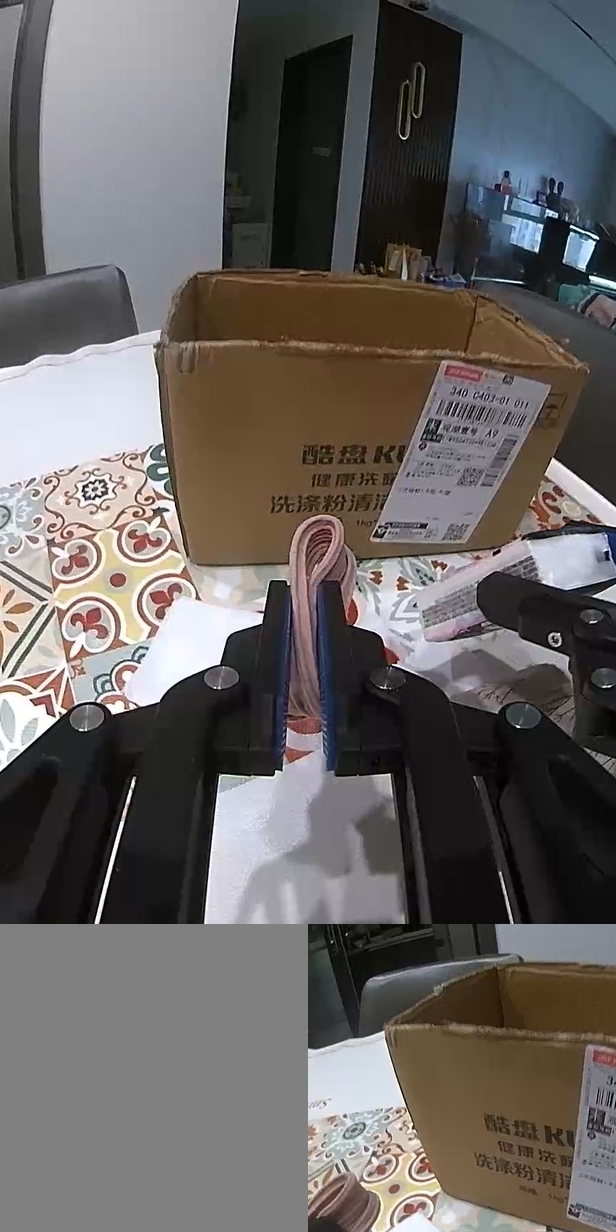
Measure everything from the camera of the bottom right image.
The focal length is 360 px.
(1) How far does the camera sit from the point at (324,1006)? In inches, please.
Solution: 72.7 in.
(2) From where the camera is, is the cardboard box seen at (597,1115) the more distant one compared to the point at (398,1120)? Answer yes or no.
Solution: No.
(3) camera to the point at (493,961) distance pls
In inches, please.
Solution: 26.9 in.
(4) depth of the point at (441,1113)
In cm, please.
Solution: 22.8 cm.
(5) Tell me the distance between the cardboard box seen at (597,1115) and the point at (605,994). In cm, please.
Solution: 14.6 cm.
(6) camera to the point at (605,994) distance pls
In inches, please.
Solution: 10.6 in.
